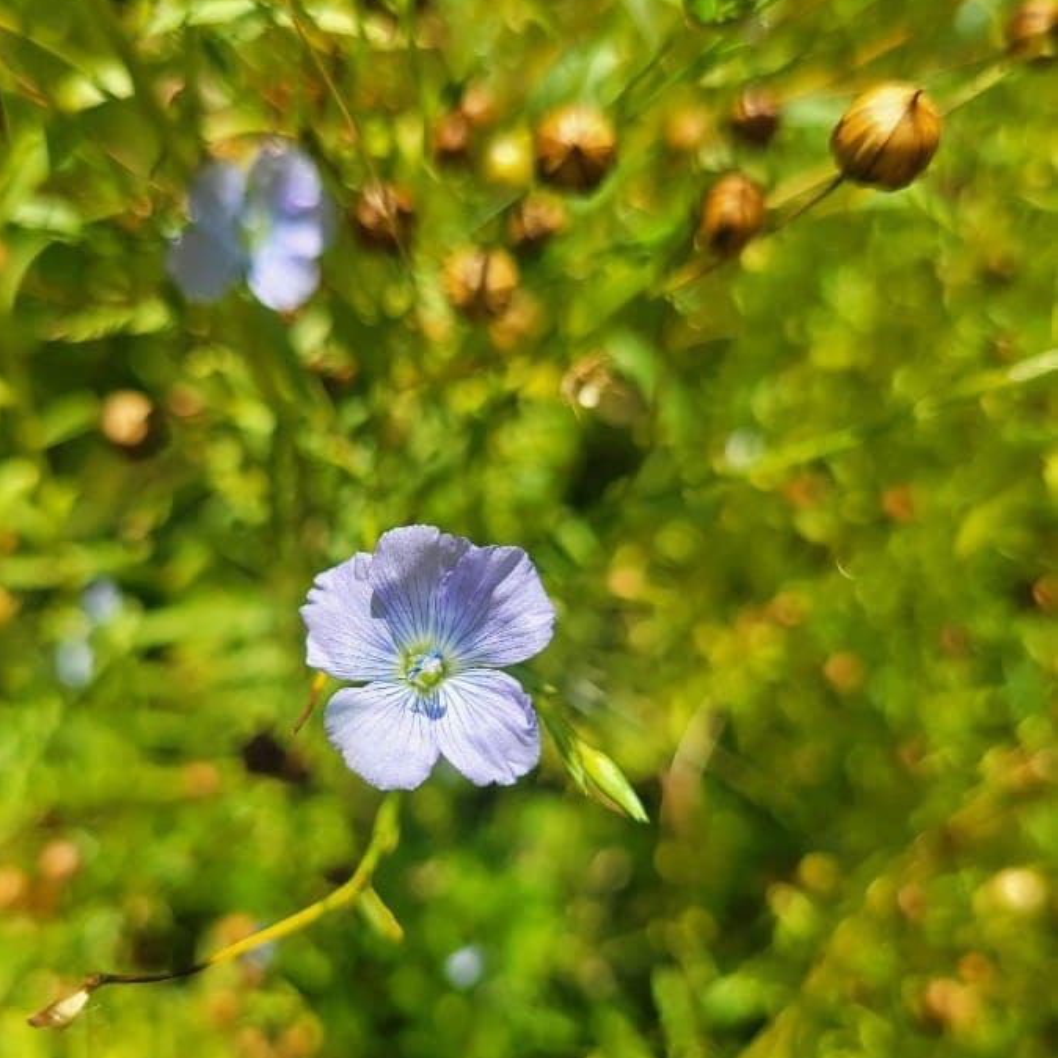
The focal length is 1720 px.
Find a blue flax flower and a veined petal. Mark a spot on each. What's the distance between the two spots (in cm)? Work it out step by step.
Blue flax flower: at (429, 658), depth ≈ 15.1 cm
Veined petal: at (347, 625), depth ≈ 14.4 cm
Offset across the image ≈ 0.7 cm
Depth offset = 15.1 − 14.4 = 0.7 cm
Total distance = √(offset across the image² + depth offset²) = √(0.7² + 0.7²) = 1.0 cm
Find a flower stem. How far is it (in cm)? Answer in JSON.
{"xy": [258, 939], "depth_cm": 13.6}
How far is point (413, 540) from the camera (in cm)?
14.4
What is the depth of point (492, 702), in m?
0.14
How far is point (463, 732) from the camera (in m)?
0.14
